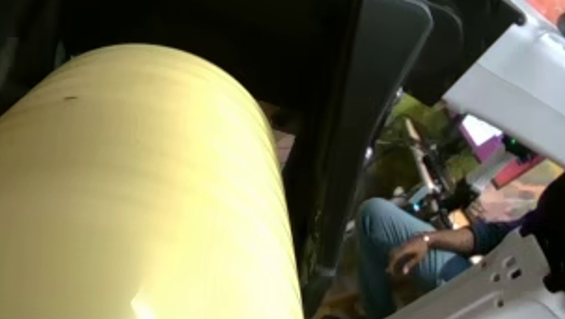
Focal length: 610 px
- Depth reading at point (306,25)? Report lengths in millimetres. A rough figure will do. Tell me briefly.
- Roughly 155 millimetres from the viewpoint.
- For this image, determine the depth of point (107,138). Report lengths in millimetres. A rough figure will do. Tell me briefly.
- Maybe 80 millimetres.
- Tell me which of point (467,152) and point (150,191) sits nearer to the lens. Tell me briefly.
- Going with point (150,191).
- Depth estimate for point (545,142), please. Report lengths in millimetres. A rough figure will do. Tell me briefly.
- It's 303 millimetres away.
